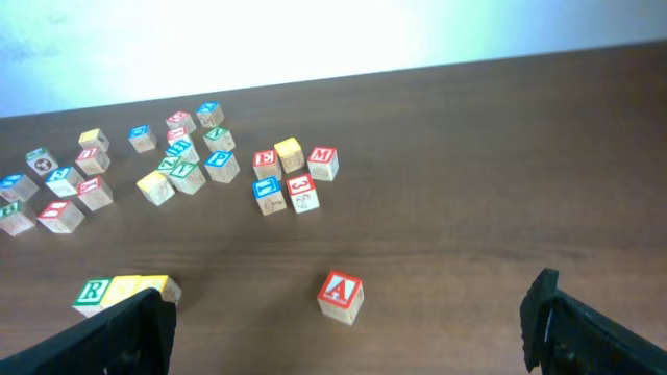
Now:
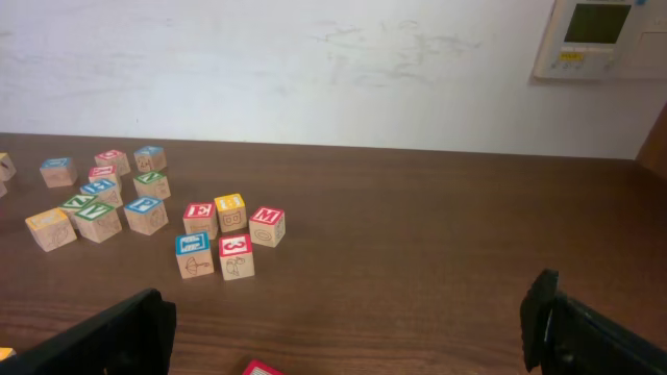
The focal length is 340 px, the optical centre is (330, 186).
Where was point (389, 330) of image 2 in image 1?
[435, 239]
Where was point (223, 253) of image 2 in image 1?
[292, 192]
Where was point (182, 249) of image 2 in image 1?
[259, 193]
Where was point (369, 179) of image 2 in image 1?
[410, 104]
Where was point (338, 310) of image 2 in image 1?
[391, 228]
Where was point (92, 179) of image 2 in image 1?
[171, 142]
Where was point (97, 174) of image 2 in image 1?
[173, 137]
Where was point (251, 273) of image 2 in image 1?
[317, 205]
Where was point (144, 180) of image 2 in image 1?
[212, 137]
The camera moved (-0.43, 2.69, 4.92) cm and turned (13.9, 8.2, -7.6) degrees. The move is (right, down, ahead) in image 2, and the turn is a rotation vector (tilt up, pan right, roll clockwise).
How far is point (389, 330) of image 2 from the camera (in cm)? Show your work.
In image 1: (435, 239)
Lens distortion: small
With the camera's turn undone = (435, 239) rotated by (-13.9, -8.2, 7.6) degrees = (376, 336)
Shift in x = 376 - 389 = -13 px
Pixels from centre = 376 - 330 = 46 px
Depth = (focal length · move right - pixels from centre · move ahead) / shift = (340 · (-0.43) - 46 · 4.92) / (-13) = (-146.2 - 226.32) / (-13) = -372.52 / (-13) = 28.7 cm
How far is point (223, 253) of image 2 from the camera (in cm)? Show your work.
In image 1: (292, 192)
Lens distortion: small
With the camera's turn undone = (292, 192) rotated by (-13.9, -8.2, 7.6) degrees = (233, 269)
Shift in y = 269 - 253 = 16 px
Pixels from centre = 269 - 186 = 83 px
Depth = (focal length · move down - pixels from centre · move ahead) / shift = (340 · 2.69 - 83 · 4.92) / 16 = (914.6 - 408.36) / 16 = 506.24 / 16 = 31.6 cm
